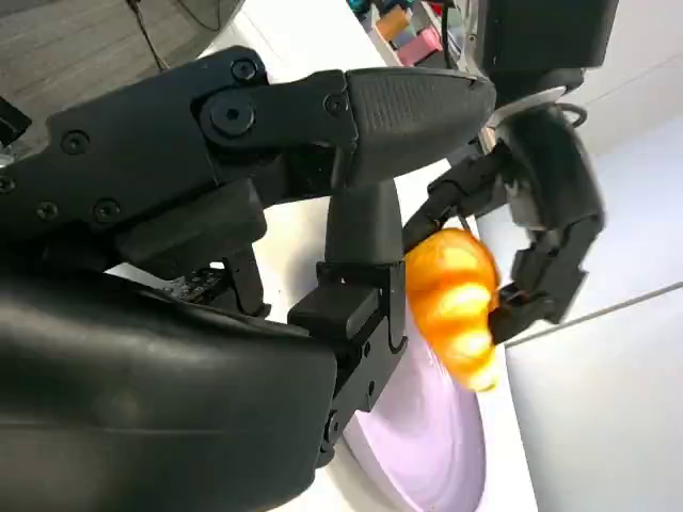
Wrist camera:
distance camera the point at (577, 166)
Around 215mm
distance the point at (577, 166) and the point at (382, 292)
Around 160mm
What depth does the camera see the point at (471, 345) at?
Around 243mm
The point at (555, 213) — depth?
Around 219mm
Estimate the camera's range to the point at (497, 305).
Around 250mm
